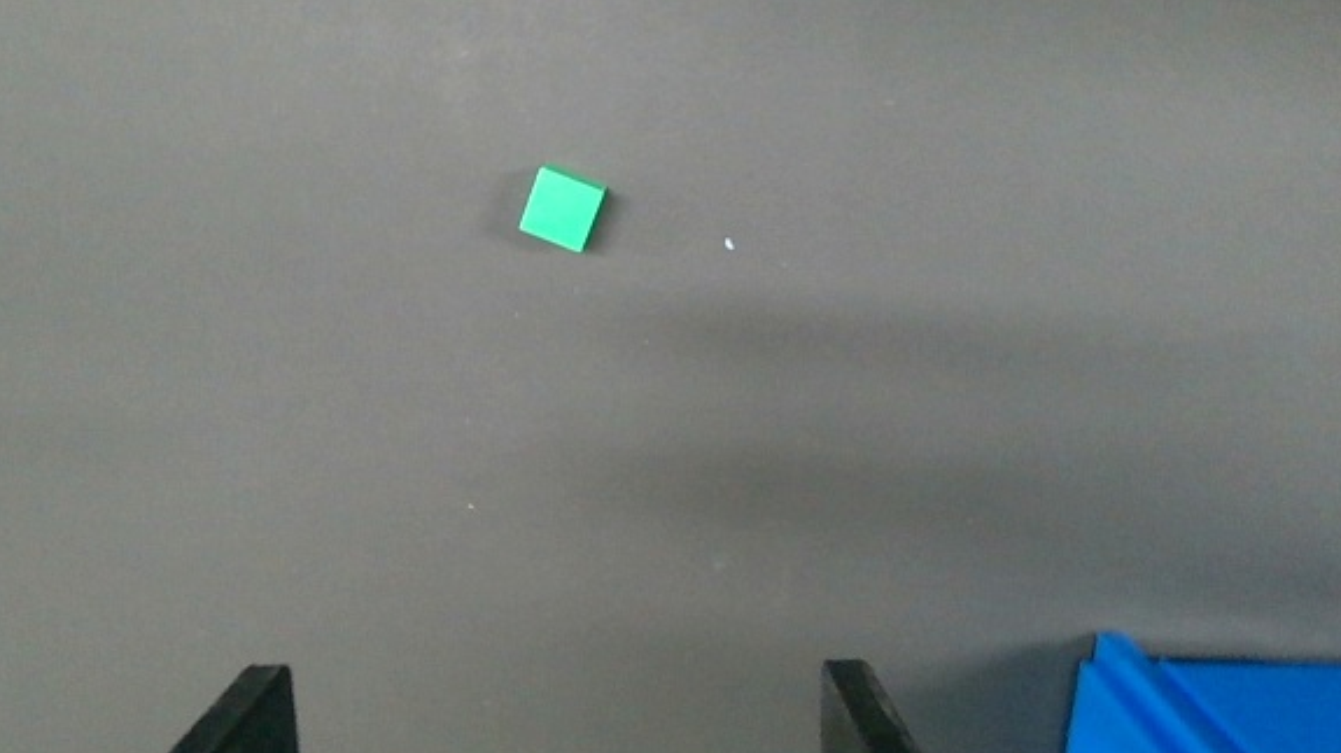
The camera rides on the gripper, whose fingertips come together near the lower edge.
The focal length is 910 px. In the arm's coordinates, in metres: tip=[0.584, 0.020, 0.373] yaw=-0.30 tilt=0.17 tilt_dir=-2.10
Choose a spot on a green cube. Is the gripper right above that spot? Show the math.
Green cube: at (560, 208)
Where the gripper would land: (625, 323)
Error right in the picture ≈ -0.033 m
Error up in the picture ≈ 0.068 m
Picture right, in the arm's axes = (cos(yaw), sin(yaw)) = (cos(-0.30), sin(-0.30)) = (0.955, -0.296)
Picture up, in the arm's axes = (-sin(yaw), cos(yaw)) = (0.296, 0.955)
Move = error right × picture right + error up × picture up = -0.033 × (0.955, -0.296) + 0.068 × (0.296, 0.955) = (-0.011, 0.075) m
Target = tip + move = (0.584, 0.020) + (-0.011, 0.075) = (0.573, 0.095) m
Length of the move = √((-0.011)² + 0.075²) = 0.076 m
Lined up (within 0.02 m)? 0.076 ≥ 0.02, so no
